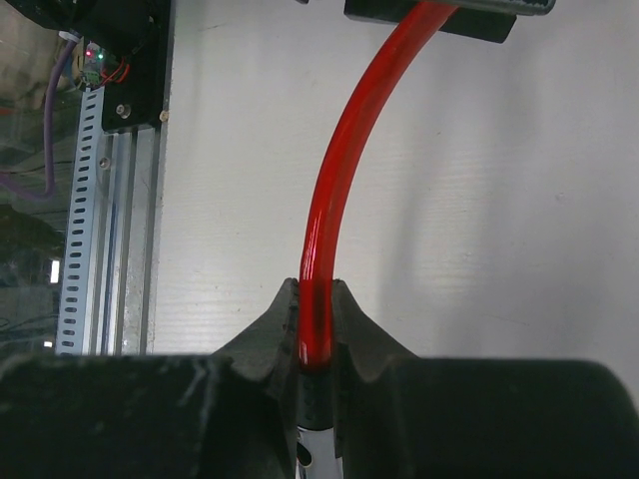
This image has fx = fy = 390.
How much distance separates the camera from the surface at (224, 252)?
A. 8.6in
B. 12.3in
B. 12.3in
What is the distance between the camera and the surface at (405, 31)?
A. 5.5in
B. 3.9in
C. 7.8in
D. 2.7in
A. 5.5in
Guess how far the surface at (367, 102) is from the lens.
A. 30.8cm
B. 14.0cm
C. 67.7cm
B. 14.0cm
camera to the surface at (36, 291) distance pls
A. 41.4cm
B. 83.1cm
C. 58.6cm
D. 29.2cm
A. 41.4cm
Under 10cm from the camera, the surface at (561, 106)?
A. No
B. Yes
A. No
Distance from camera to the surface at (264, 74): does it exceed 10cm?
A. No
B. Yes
B. Yes
